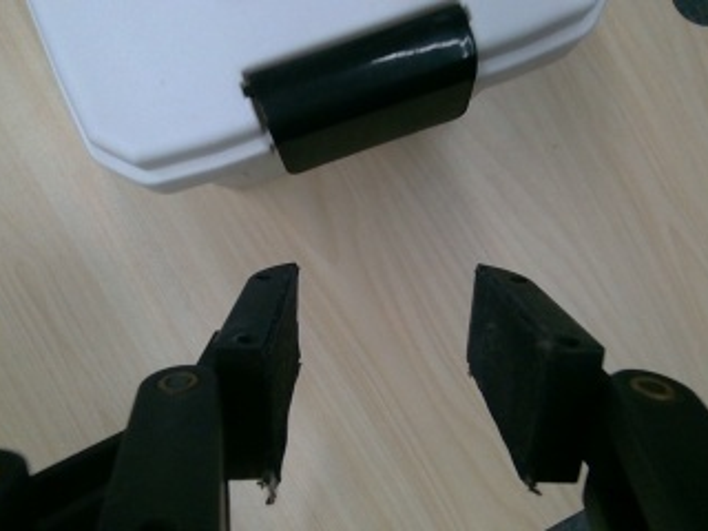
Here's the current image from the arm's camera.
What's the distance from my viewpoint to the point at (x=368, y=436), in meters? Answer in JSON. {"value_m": 0.297}
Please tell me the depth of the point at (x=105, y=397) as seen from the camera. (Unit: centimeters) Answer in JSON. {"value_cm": 28.5}
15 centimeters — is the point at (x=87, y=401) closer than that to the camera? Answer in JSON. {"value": false}
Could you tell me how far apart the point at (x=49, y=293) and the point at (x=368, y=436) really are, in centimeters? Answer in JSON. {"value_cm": 21.2}
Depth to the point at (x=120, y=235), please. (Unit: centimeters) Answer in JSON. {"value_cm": 28.1}
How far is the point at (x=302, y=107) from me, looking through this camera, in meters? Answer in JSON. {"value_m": 0.142}
